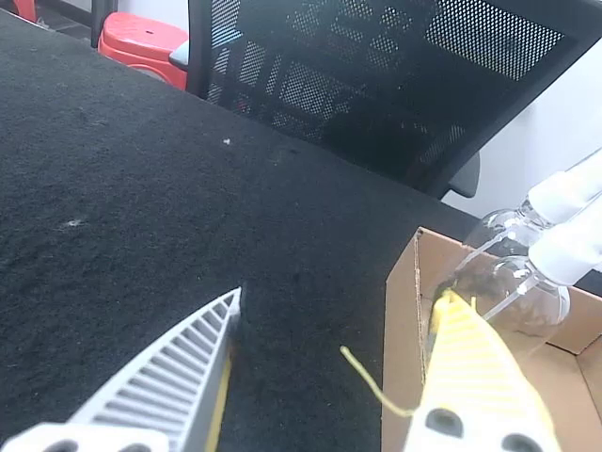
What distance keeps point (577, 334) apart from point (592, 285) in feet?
0.42

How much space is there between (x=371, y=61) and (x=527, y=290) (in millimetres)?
382

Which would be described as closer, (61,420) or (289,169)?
(61,420)

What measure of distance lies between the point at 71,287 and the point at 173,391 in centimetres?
15.7

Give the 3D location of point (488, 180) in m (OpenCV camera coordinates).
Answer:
(0.687, -0.137, 1.486)

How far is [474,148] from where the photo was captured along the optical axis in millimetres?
542

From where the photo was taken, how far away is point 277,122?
1.944 ft

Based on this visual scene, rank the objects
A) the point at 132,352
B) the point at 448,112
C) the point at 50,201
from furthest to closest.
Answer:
the point at 448,112
the point at 50,201
the point at 132,352

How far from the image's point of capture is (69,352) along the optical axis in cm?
19.5

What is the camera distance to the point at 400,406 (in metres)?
0.20

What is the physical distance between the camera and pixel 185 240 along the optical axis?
0.27m

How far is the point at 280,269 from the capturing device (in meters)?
0.28

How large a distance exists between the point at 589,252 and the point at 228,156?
0.26m

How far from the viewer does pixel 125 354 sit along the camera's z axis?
0.20 metres

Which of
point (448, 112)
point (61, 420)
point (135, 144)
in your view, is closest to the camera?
point (61, 420)

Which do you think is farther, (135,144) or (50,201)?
(135,144)

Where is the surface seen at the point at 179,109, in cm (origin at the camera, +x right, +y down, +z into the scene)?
(-9.9, -9.8, 38.0)

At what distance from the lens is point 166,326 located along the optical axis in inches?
8.70

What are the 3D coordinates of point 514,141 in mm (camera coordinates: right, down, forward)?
(731, -254, 1397)

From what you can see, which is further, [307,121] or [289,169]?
[307,121]

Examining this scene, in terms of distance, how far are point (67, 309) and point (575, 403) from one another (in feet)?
1.01

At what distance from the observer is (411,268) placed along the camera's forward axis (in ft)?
0.83

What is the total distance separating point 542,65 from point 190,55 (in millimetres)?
421
